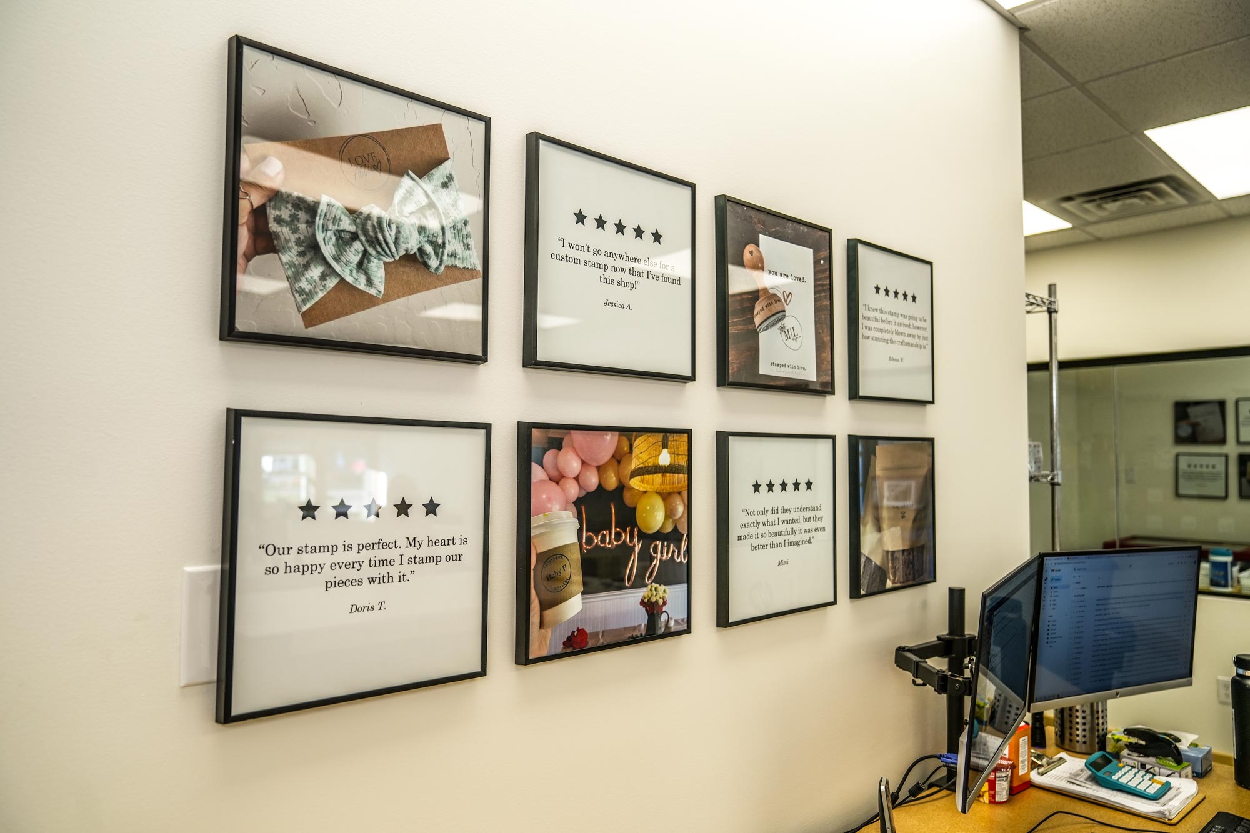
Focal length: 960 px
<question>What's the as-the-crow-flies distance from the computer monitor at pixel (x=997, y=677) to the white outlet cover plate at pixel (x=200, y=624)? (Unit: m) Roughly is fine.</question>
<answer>~1.2 m</answer>
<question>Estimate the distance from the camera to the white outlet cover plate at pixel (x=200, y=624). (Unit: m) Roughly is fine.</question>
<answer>About 1.0 m.</answer>
